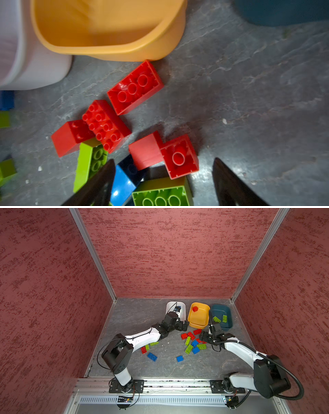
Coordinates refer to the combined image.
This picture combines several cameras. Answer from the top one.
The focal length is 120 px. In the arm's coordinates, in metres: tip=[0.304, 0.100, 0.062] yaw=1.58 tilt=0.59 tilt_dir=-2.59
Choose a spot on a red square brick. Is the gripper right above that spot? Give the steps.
Red square brick: pixel (179, 158)
Where the gripper would land: (171, 150)
Gap right in the picture ~ 0.009 m
Gap up in the picture ~ -0.006 m
Picture right, in the arm's axes = (cos(yaw), sin(yaw)) = (cos(1.58), sin(1.58)) = (-0.009, 1.000)
Picture up, in the arm's axes = (-sin(yaw), cos(yaw)) = (-1.000, -0.009)
Move = gap right * picture right + gap up * picture up = 0.009 * (-0.009, 1.000) + (-0.006) * (-1.000, -0.009) = (0.006, 0.009) m
Goal = tip + move = (0.304, 0.100) + (0.006, 0.009) = (0.310, 0.109) m
Distance to move = sqrt(0.006**2 + 0.009**2) = 0.011 m
Lined up (within 0.02 m)? 0.011 < 0.02, so yes
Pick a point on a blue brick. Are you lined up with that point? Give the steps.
Blue brick: pixel (124, 182)
Where the gripper would land: (171, 150)
Gap right in the picture ~ -0.050 m
Gap up in the picture ~ -0.034 m
Picture right, in the arm's axes = (cos(yaw), sin(yaw)) = (cos(1.58), sin(1.58)) = (-0.009, 1.000)
Picture up, in the arm's axes = (-sin(yaw), cos(yaw)) = (-1.000, -0.009)
Move = gap right * picture right + gap up * picture up = -0.050 * (-0.009, 1.000) + (-0.034) * (-1.000, -0.009) = (0.034, -0.050) m
Goal = tip + move = (0.304, 0.100) + (0.034, -0.050) = (0.338, 0.050) m
Distance to move = sqrt(0.034**2 + (-0.050)**2) = 0.060 m
Lined up (within 0.02 m)? 0.060 >= 0.02, so no
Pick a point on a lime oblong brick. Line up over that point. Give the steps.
Lime oblong brick: pixel (162, 194)
Where the gripper would land: (171, 150)
Gap right in the picture ~ -0.011 m
Gap up in the picture ~ -0.048 m
Picture right, in the arm's axes = (cos(yaw), sin(yaw)) = (cos(1.58), sin(1.58)) = (-0.009, 1.000)
Picture up, in the arm's axes = (-sin(yaw), cos(yaw)) = (-1.000, -0.009)
Move = gap right * picture right + gap up * picture up = -0.011 * (-0.009, 1.000) + (-0.048) * (-1.000, -0.009) = (0.048, -0.011) m
Goal = tip + move = (0.304, 0.100) + (0.048, -0.011) = (0.352, 0.089) m
Distance to move = sqrt(0.048**2 + (-0.011)**2) = 0.049 m
Already lined up (within 0.02 m)? 0.049 >= 0.02, so no
